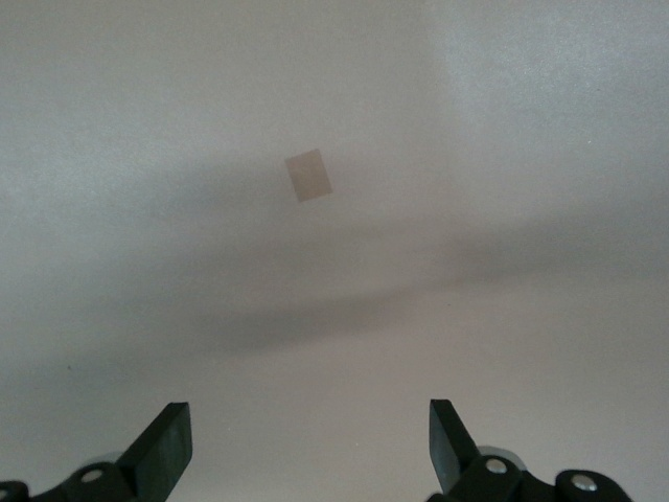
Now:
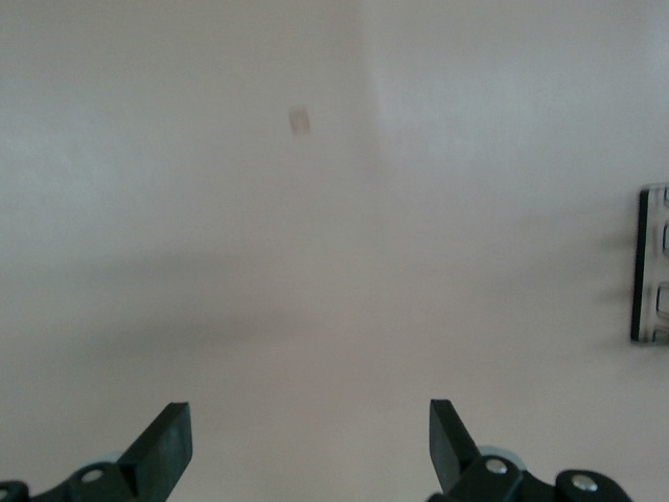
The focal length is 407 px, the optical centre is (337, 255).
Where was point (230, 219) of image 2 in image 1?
[216, 355]
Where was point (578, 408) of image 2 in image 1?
out of view
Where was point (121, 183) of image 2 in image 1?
[38, 313]
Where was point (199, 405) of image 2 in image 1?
out of view
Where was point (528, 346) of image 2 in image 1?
out of view
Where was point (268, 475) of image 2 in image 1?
out of view
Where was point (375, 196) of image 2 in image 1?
[465, 303]
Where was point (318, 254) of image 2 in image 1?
[368, 401]
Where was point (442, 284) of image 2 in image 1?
[592, 438]
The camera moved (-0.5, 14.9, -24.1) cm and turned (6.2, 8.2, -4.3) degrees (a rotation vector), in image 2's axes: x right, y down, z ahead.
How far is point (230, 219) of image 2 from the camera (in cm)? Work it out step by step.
In image 1: (216, 355)
Lens distortion: small
With the camera's turn undone = (216, 355) rotated by (-6.2, -8.2, 4.3) degrees = (134, 398)
Shift in y = 398 - 219 = 179 px
Pixels from centre = 398 - 255 = 143 px
Depth = (focal length * move down - pixels from centre * move ahead) / shift = (407 * 14.9 - 143 * (-24.1)) / 179 = (6064.3 - (-3446.3)) / 179 = 9510.6 / 179 = 53.1 cm
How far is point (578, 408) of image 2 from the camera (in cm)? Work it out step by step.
In image 1: out of view, so can't triangulate
Estimated depth ~ 60.6 cm
